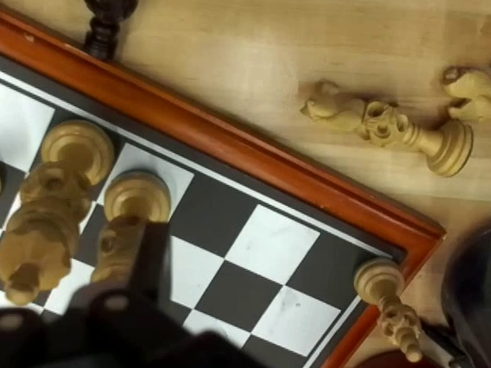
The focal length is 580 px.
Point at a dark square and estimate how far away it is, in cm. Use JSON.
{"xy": [241, 293], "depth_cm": 34.0}
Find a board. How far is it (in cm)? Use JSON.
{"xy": [275, 223], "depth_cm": 32.2}
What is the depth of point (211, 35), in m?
0.297
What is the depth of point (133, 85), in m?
0.295
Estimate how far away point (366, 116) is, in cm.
29.8
